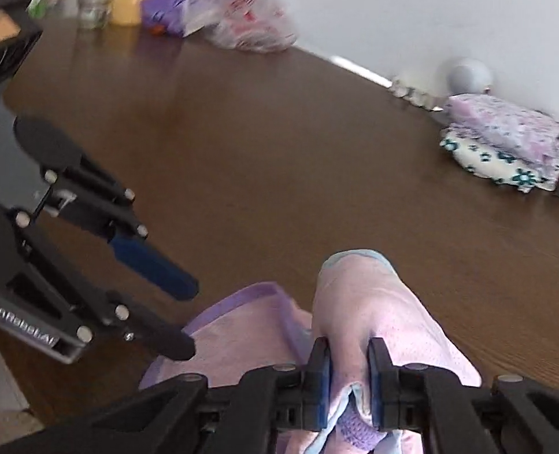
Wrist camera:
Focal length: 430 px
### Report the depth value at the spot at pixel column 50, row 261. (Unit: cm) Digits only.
17.4

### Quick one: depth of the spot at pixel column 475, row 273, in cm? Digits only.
36.9

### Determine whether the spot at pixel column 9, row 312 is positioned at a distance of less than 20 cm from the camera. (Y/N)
Y

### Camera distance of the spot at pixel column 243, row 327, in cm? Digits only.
26.7

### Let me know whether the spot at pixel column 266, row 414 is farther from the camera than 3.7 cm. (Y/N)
Y

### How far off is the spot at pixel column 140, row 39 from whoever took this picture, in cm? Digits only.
77.8

